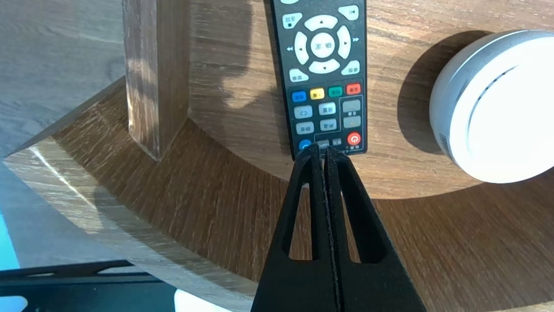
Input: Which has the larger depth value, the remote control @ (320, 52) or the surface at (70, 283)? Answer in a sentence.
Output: That would be the surface at (70, 283).
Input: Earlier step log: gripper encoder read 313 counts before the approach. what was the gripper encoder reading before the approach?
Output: 313 counts
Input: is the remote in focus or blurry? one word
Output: Focus
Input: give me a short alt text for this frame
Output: Gripper over remote on wooden furniture
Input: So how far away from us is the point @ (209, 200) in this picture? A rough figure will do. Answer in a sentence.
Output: It's 7 inches away.
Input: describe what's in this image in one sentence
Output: A black gripper points at a dark remote control with colored buttons on a curved wooden surface, with a round white object off to the right.
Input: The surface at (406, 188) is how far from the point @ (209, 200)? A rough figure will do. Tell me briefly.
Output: Just about 6 inches.
